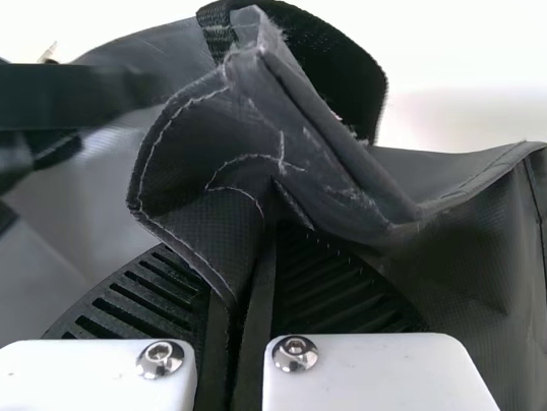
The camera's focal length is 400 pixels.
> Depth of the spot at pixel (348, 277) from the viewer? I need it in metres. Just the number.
0.091
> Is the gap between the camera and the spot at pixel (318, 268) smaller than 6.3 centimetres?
Nope.
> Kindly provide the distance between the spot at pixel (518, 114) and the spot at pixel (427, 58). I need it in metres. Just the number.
0.090
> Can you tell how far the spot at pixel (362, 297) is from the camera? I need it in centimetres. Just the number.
8.6
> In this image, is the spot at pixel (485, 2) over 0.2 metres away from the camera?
Yep.
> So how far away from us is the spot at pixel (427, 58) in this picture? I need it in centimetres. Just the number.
34.3
